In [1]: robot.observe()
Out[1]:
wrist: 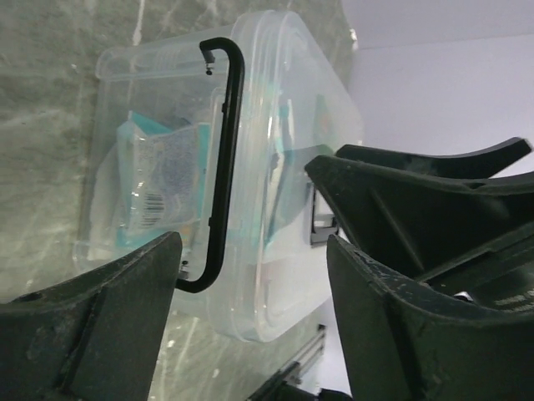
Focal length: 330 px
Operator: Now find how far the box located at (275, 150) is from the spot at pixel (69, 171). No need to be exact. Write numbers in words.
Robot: one hundred thirty-three millimetres
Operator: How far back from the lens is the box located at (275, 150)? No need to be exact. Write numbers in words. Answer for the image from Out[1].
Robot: one hundred sixty-five millimetres
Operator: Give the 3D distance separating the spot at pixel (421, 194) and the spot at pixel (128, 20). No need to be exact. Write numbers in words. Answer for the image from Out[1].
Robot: two hundred twenty-two millimetres
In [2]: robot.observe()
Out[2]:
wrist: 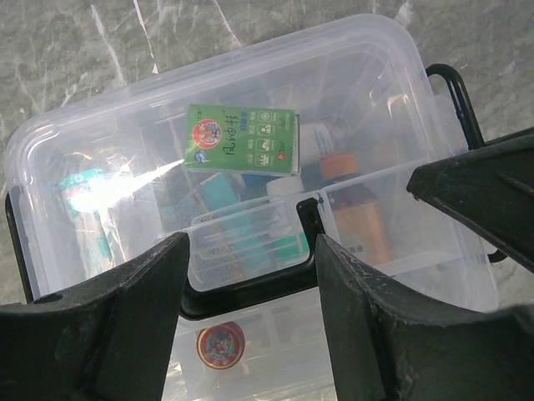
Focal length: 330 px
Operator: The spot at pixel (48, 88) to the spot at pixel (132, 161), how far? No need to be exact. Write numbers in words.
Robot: two hundred thirteen millimetres
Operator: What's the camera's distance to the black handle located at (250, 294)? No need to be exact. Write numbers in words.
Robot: one hundred fifty-two millimetres
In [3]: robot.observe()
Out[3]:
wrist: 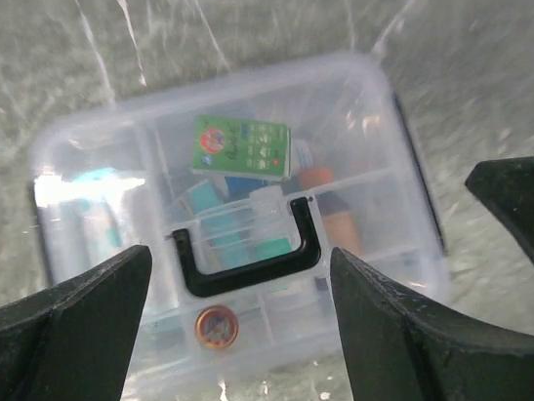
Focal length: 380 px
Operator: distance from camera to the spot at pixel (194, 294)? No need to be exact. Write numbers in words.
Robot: two hundred eight millimetres
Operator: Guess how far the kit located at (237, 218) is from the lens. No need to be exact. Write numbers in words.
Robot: two hundred seventeen millimetres
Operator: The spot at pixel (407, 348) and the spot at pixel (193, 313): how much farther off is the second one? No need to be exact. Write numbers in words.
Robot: one hundred thirty-nine millimetres
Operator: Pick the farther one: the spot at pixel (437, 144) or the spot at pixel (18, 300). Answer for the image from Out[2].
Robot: the spot at pixel (18, 300)
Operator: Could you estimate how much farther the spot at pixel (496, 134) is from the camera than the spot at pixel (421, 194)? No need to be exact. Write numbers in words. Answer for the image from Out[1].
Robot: five hundred thirty-eight millimetres
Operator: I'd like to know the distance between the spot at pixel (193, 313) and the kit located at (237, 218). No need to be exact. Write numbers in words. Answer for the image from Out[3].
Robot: sixty millimetres
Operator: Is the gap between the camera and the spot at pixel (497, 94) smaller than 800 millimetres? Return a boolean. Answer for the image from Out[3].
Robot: true
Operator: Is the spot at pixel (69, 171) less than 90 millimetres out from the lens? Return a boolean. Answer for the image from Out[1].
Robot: false
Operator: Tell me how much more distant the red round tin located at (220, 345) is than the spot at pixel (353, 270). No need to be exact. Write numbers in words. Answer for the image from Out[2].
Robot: sixty-six millimetres
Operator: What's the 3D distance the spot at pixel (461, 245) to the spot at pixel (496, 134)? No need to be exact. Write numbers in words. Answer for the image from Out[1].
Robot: six hundred ninety-eight millimetres
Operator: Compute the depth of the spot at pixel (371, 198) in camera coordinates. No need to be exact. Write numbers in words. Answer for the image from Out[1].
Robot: one hundred sixty-five millimetres
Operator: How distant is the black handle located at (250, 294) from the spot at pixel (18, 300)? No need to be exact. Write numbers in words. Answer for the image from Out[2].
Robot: two hundred sixty-six millimetres
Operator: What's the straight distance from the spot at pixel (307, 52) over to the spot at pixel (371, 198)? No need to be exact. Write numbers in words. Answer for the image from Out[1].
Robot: eighty-nine millimetres
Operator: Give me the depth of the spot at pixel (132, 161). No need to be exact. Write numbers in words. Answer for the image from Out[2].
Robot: one hundred sixty-six millimetres
